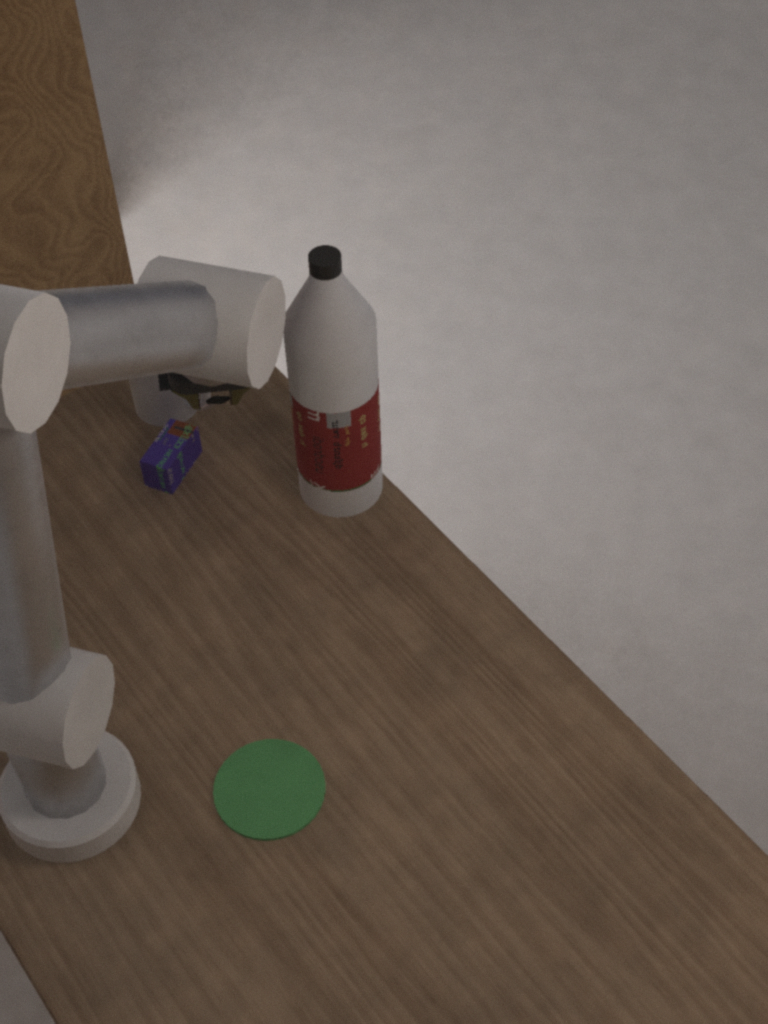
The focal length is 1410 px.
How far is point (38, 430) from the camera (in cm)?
156.0
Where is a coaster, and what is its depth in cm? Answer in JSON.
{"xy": [269, 789], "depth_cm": 126.2}
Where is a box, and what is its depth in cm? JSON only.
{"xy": [171, 456], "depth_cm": 147.6}
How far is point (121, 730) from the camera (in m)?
1.310
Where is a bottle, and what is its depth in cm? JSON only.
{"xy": [334, 390], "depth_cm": 132.7}
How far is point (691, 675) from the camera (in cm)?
208.5
